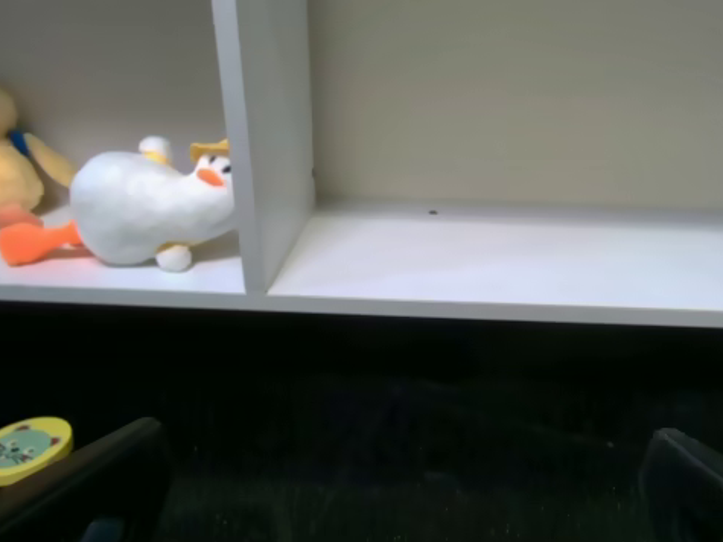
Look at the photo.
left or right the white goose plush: left
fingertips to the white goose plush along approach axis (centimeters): 22.8
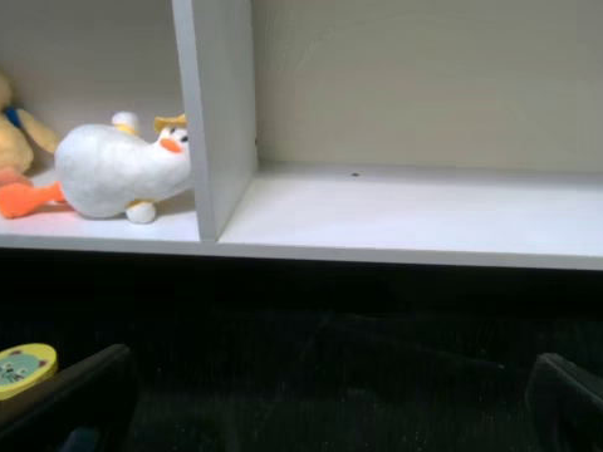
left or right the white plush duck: left
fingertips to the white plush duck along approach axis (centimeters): 22.8
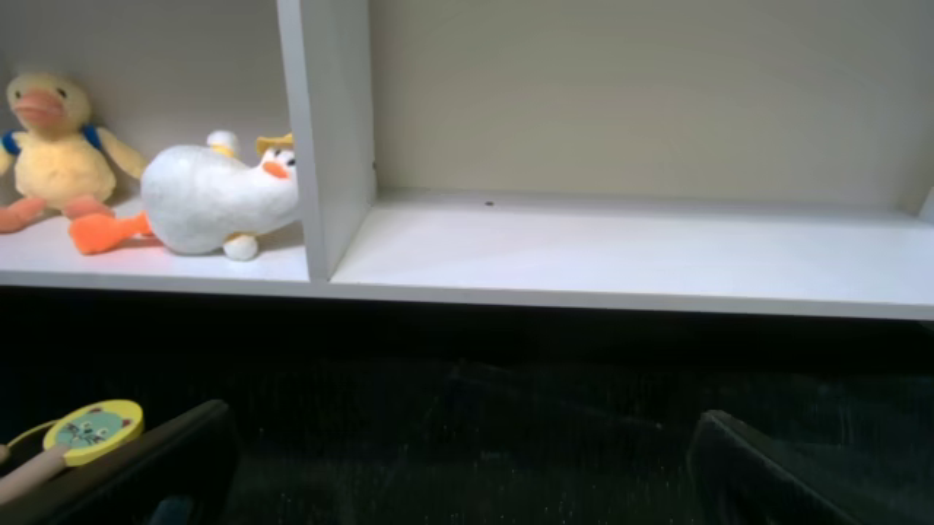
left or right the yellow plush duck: left
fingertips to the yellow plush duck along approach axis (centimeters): 28.8
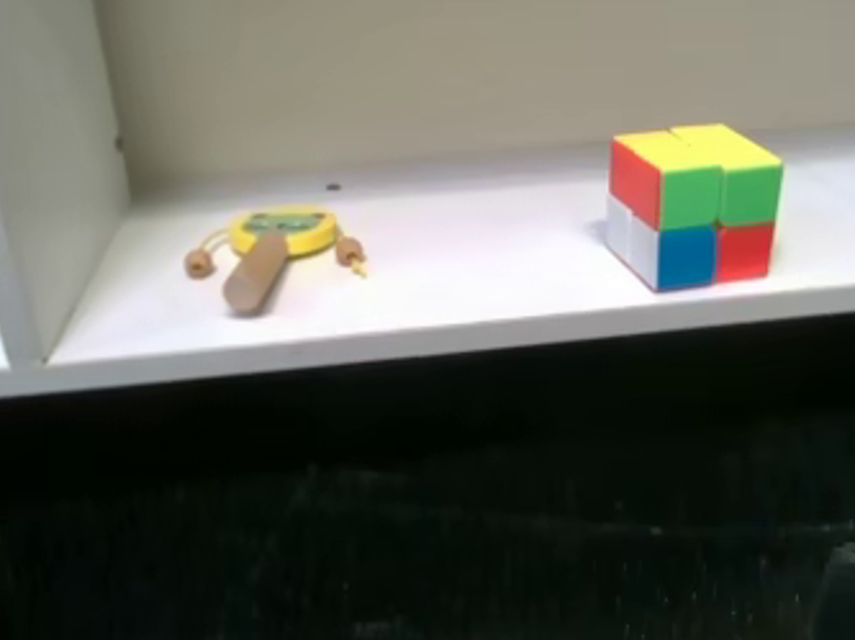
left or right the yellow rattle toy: left
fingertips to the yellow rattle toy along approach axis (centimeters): 27.5
